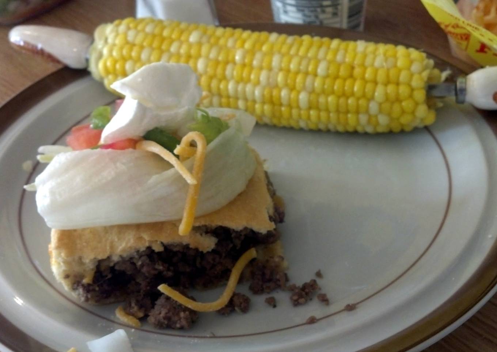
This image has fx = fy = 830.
Q1. How about the corn on the cob, does it exceed 3 inches across? Yes or no?
A1. no

Q2. Out of the corn on the cob and the shredded cheddar cheese at x=197, y=176, which one is the farther away?
A2. corn on the cob

Q3. Guess the length of the corn on the cob. Give it in inches. Number only.
A3. 7.0

Q4. How much jaw opening does the shredded cheddar cheese at x=197, y=176 require, in inches? Number only.
A4. 0.2

